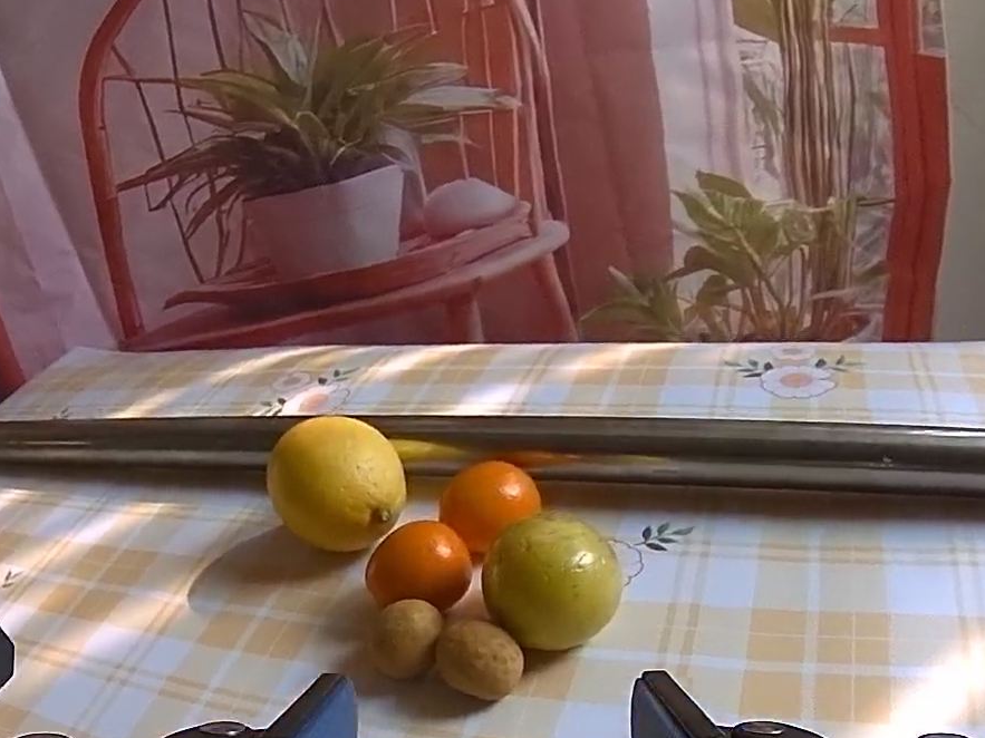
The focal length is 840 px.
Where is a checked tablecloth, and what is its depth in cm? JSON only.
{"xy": [978, 663], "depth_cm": 24.1}
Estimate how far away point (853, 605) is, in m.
0.276
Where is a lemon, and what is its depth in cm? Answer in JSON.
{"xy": [338, 483], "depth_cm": 32.6}
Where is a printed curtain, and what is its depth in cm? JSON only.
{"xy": [419, 48], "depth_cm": 64.4}
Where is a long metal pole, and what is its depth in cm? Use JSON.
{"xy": [644, 446], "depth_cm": 34.1}
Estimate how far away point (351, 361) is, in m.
0.522
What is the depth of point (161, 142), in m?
0.624
